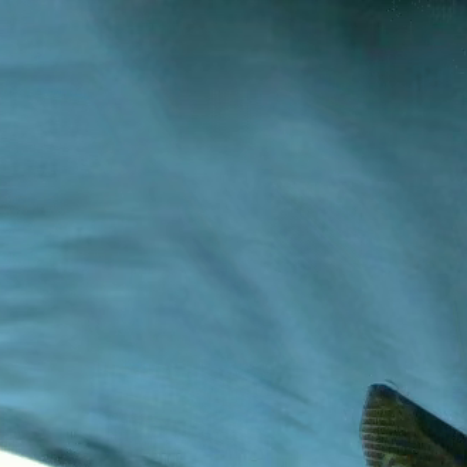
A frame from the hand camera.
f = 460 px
Vertical offset of the navy garment near column 276, row 199 w.r.t. gripper axis, tool frame.
up by 0.6cm
How big is the sideways gap from the hand to the navy garment near column 276, row 199, and which way?
right by 4.5cm
How much further along its pointing direction must the tool tip go to reach the level of the navy garment near column 276, row 199?
about 13.0cm
